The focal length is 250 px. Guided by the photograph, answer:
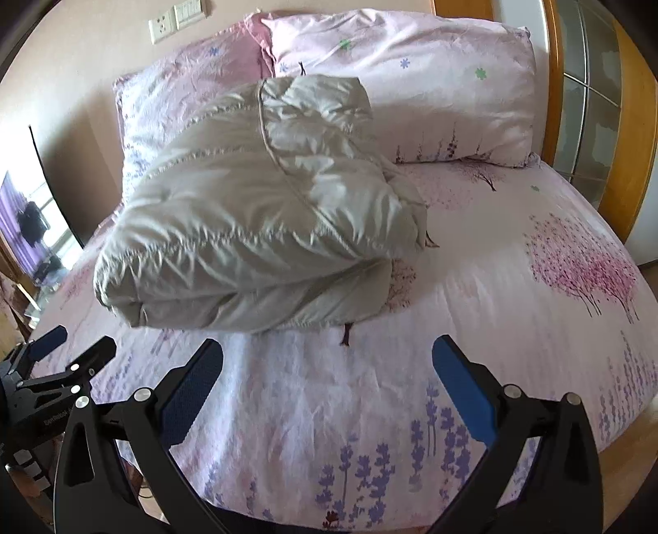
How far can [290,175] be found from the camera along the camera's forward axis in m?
0.160

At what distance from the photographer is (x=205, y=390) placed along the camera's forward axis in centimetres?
8.8

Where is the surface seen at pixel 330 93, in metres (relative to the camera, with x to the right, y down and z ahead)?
(0.003, -0.175, 0.204)

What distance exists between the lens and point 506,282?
0.211 metres

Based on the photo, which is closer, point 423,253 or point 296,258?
point 296,258

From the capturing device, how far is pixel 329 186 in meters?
0.147

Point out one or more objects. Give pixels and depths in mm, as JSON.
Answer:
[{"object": "bed sheet", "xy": [492, 313], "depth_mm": 191}]

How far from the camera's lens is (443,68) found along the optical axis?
10.27 inches

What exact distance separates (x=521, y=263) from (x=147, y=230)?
345mm

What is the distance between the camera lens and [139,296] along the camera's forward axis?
5.51 inches

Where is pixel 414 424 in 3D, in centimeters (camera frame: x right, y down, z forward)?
(6.0, 10.6, 14.2)

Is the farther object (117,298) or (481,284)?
(481,284)

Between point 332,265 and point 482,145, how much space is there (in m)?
0.384

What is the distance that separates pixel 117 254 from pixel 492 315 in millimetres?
301

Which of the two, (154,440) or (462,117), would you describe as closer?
(154,440)

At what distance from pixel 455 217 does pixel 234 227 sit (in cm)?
27.3

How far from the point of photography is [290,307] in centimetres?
19.3

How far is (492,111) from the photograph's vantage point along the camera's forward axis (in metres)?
0.286
